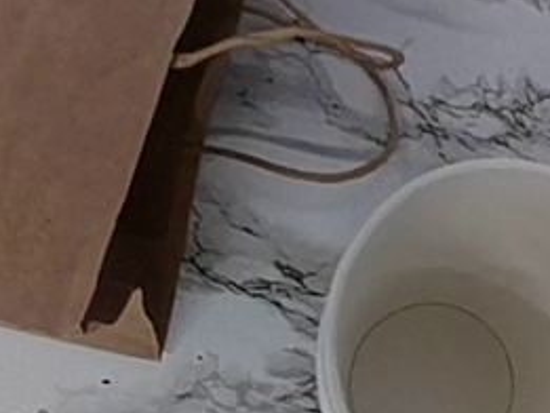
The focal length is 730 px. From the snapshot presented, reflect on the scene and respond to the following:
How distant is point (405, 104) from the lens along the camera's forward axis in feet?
1.09

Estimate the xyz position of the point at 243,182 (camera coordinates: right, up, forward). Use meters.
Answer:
(-0.014, 0.011, 0.321)

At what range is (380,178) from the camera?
0.32 meters

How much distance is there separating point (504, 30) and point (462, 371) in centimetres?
17.3

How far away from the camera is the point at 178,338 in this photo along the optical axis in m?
0.30

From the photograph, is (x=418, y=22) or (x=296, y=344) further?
(x=418, y=22)

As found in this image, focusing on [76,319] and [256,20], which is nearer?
[76,319]

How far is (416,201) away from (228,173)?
6.23 inches

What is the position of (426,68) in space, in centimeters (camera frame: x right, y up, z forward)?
(7.2, 6.6, 33.9)

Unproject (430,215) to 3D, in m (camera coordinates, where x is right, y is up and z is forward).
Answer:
(0.040, -0.003, 0.186)

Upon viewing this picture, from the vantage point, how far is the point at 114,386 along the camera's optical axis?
29.3cm

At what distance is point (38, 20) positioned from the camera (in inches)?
8.64

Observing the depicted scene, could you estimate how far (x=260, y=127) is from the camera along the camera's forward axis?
33.0 cm

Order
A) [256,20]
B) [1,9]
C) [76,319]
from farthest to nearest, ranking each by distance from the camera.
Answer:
[256,20] → [1,9] → [76,319]

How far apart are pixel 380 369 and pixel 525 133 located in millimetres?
133

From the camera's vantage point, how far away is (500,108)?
1.089 feet

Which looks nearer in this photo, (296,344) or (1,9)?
(1,9)

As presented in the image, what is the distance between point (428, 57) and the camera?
1.117ft

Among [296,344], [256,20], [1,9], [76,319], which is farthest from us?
[256,20]

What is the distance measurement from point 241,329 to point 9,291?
0.420 feet

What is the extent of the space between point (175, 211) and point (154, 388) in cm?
7.6

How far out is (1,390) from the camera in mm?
292

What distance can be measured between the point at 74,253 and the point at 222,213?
0.13 m
